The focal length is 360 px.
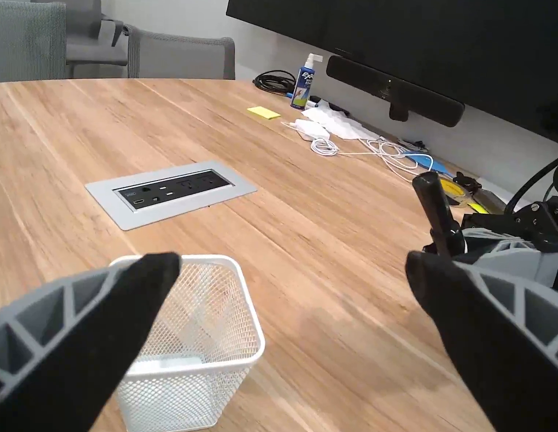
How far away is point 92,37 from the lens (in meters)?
2.13

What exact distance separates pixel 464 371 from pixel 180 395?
19.6cm

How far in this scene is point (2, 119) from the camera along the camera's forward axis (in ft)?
1.92

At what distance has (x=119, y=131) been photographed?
2.215ft

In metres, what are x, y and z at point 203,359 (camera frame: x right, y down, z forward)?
(-0.068, 0.129, 0.327)

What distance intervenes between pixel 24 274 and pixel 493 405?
0.41 m

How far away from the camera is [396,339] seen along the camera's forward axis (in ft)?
1.36

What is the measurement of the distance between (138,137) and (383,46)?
0.77 m

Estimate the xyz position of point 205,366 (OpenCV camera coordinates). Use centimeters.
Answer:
(-4.2, 8.7, 20.9)

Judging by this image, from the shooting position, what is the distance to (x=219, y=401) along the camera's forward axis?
0.818 feet

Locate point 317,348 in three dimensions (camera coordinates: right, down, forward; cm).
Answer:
(4.0, 13.9, 38.0)

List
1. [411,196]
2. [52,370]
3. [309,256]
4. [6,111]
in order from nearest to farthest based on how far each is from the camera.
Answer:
[52,370] → [309,256] → [6,111] → [411,196]

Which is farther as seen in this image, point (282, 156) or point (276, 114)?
point (276, 114)

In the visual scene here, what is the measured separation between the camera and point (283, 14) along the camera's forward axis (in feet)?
3.90

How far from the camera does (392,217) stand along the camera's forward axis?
675mm

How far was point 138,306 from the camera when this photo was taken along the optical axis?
0.09 m

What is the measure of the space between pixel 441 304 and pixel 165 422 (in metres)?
0.24

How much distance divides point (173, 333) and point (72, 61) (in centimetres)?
212.1

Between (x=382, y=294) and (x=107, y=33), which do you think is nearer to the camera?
(x=382, y=294)

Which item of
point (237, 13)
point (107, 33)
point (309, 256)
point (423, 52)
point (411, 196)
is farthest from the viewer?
point (107, 33)

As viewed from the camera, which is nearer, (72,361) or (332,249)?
(72,361)

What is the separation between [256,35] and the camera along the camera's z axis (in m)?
1.43

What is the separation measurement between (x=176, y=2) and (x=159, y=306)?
2012 mm
